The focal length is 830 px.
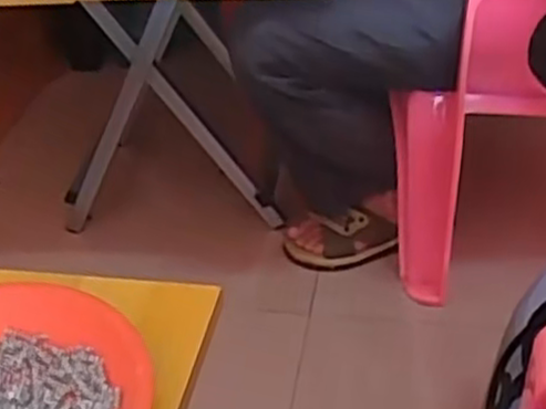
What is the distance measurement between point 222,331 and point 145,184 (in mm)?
571

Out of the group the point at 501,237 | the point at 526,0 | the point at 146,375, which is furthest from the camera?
the point at 501,237

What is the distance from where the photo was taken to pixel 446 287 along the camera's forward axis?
1.206 meters

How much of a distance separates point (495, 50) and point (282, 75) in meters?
0.257

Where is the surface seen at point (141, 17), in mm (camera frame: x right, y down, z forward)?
(-182, -260, 1146)

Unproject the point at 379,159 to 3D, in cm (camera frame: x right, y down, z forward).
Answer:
(15.6, -6.6, 121.7)

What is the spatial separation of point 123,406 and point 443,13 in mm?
674

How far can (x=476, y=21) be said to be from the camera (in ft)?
3.102

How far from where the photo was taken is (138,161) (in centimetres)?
165.2

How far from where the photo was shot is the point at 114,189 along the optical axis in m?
1.678

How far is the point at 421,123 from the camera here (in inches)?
43.85

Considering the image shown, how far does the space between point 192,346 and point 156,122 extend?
3.700 ft

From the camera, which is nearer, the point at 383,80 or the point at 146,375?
the point at 146,375

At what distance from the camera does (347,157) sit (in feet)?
3.952

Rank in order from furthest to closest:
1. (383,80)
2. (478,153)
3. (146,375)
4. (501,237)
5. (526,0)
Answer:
(501,237) → (478,153) → (383,80) → (526,0) → (146,375)

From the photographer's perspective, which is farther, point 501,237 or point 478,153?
point 501,237

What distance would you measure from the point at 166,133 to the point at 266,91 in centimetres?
60.7

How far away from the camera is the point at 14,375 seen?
1.555 ft

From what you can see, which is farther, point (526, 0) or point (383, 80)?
point (383, 80)

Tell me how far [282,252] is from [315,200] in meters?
0.099

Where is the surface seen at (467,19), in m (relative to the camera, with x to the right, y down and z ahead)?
(0.225, -0.214, 0.959)

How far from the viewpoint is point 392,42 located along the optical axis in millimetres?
975

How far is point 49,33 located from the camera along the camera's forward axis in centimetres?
169.0
